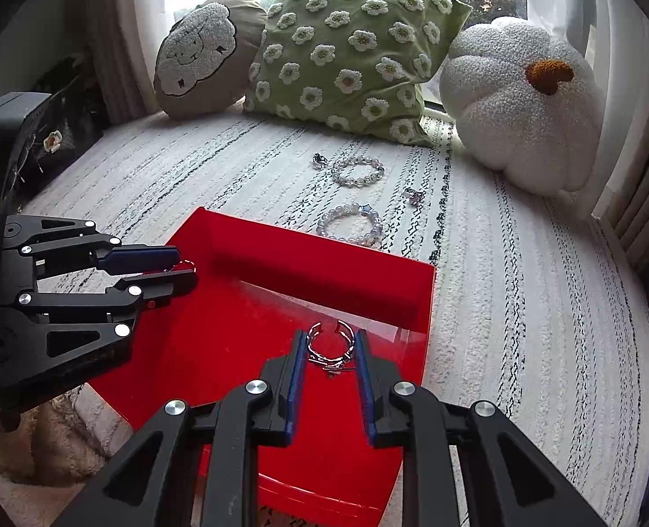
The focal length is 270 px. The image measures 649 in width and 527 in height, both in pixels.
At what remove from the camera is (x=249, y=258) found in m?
0.24

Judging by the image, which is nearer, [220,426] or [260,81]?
[220,426]

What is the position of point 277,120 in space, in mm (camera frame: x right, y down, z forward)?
(-97, -292, 489)

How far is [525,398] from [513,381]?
0.071 ft

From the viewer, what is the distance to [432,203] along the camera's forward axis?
0.32 meters

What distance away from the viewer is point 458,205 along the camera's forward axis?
1.039 ft

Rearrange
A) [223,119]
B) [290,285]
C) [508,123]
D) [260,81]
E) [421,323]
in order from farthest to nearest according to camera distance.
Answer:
[223,119], [260,81], [508,123], [290,285], [421,323]

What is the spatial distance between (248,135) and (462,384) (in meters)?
0.49

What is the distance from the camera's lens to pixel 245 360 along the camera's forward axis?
0.634 ft

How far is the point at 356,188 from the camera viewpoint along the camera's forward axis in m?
0.33

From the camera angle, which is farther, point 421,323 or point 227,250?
point 227,250

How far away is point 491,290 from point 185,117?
71.7 cm

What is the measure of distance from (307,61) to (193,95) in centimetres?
28.9

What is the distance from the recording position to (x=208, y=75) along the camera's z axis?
17.90 inches

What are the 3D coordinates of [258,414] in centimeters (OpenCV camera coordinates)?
(-1.9, 4.3, 6.8)

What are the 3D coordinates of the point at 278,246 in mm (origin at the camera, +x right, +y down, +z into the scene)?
(-38, -14, 222)

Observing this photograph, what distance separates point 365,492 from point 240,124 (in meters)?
0.60

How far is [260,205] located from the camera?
31.2cm

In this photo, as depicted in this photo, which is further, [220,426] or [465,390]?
[465,390]

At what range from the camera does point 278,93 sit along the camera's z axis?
43.7 cm

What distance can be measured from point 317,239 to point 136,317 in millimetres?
137

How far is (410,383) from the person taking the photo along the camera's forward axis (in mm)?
76

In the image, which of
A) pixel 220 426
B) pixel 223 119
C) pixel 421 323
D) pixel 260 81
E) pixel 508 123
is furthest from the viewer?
pixel 223 119
